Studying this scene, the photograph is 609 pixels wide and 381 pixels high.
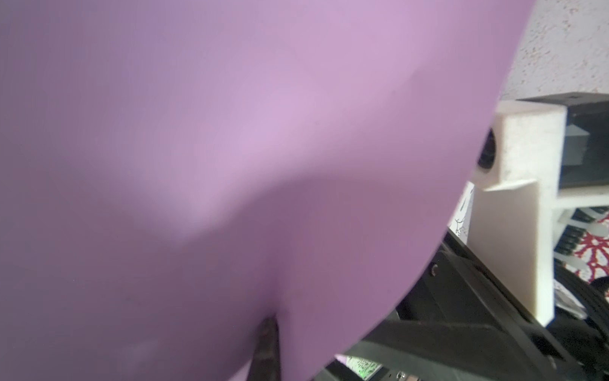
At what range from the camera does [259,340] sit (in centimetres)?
8.1

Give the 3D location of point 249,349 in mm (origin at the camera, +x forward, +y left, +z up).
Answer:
(103, 23, -61)

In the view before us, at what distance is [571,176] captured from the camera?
3.38 inches

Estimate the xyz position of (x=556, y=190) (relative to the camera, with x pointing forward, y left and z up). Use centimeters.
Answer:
(8.8, -8.1, 0.0)

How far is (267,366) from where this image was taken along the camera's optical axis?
6.9 centimetres

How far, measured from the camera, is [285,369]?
6.9cm

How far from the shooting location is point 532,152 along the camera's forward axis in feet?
0.288

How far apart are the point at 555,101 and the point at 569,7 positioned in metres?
0.523

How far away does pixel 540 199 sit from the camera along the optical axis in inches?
3.60

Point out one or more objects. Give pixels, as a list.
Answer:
- wrapping paper [215,119]

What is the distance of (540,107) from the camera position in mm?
86

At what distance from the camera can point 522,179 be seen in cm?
9.1
